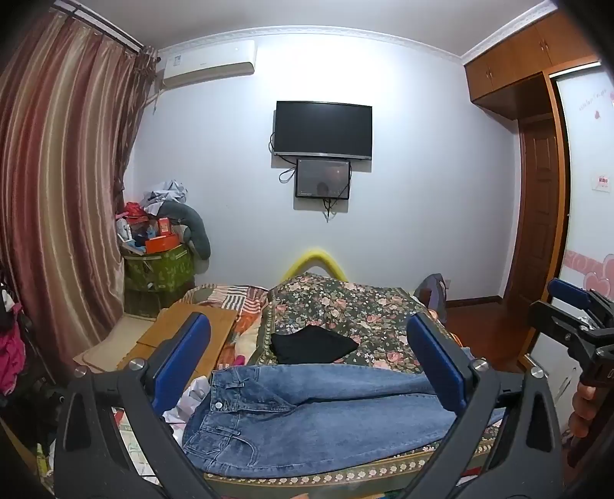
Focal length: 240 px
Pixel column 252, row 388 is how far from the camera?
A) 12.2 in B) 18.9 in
B
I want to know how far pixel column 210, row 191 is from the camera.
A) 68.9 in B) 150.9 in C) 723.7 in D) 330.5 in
A
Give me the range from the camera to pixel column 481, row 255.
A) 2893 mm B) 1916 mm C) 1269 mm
B
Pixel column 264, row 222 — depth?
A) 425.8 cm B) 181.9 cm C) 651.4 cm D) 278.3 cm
B
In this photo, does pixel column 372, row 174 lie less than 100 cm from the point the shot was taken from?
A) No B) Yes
A
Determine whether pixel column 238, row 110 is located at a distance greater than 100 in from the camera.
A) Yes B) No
B
